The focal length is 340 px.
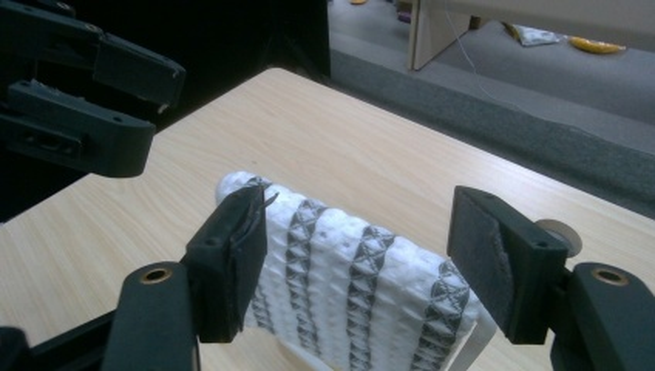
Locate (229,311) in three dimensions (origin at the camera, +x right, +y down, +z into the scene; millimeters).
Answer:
(-21, 27, 71)

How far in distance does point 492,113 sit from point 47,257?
4.948ft

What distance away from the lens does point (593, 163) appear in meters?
1.196

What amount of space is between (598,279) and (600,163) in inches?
57.68

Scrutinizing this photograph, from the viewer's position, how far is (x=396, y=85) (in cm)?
162.5

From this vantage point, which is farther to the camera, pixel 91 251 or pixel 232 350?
pixel 91 251

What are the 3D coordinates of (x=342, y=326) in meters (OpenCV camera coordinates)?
(0.008, 0.073, 0.174)

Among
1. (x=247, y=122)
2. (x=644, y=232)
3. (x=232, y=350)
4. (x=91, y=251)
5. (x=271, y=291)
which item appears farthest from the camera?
(x=247, y=122)

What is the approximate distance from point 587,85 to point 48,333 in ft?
6.349

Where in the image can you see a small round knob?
[559,232]

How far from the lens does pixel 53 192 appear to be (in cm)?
117.7

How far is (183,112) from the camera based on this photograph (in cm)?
130.4

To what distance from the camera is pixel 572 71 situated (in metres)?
1.560

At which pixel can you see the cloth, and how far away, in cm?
[348, 255], 14.6 cm

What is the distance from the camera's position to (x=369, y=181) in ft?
1.419

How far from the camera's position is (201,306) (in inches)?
2.70

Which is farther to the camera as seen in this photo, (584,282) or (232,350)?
(232,350)

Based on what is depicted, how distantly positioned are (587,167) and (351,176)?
1.167m

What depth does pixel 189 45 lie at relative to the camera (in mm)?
1203
